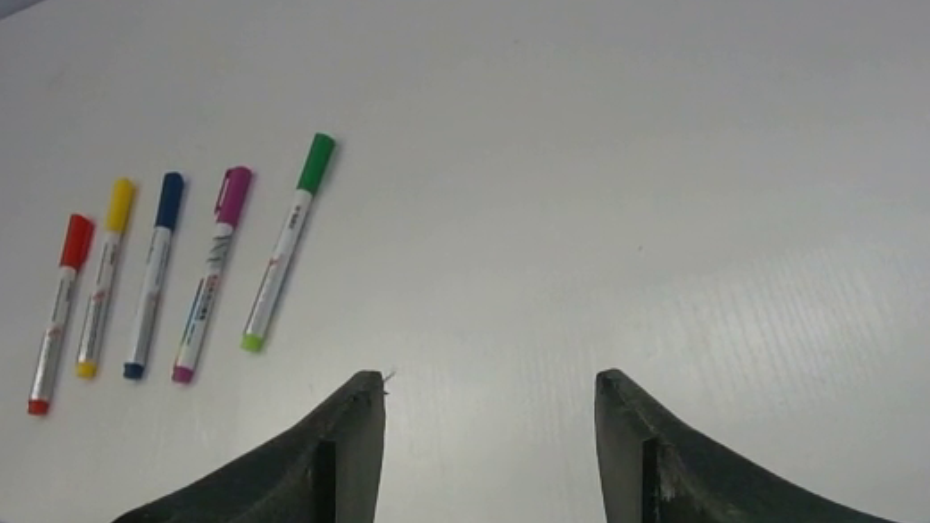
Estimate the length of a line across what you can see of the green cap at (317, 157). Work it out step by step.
Actual span ≈ 3.6 cm
Endpoints: (307, 189), (326, 135)
Span in the image = √((326 − 307)² + (189 − 135)²) = 57 px
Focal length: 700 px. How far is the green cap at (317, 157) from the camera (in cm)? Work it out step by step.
Depth = focal length × actual span ÷ span in the image = 700 × 3.6 ÷ 57 = 44.2 cm
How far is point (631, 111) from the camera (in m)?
0.370
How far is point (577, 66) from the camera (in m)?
0.395
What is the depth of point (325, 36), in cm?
48.0
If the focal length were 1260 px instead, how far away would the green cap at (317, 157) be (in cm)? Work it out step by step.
Depth = focal length × actual span ÷ span in the image = 1260 × 3.6 ÷ 57 = 79.6 cm
